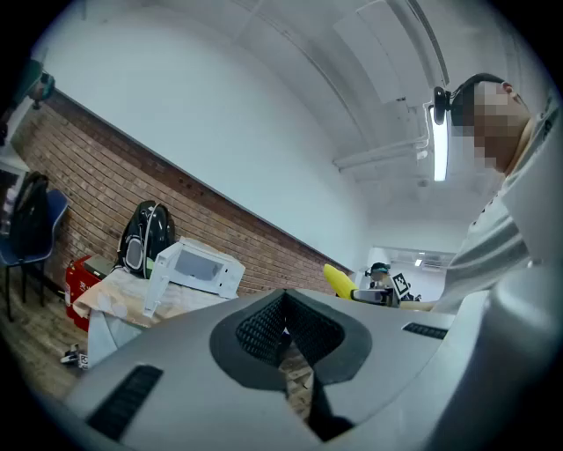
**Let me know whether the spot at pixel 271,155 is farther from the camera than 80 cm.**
Yes

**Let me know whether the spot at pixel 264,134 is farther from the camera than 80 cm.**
Yes

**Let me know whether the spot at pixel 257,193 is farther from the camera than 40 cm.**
Yes

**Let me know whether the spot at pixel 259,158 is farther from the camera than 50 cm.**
Yes

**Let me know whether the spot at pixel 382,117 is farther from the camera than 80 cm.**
Yes

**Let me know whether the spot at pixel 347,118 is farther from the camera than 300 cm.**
No

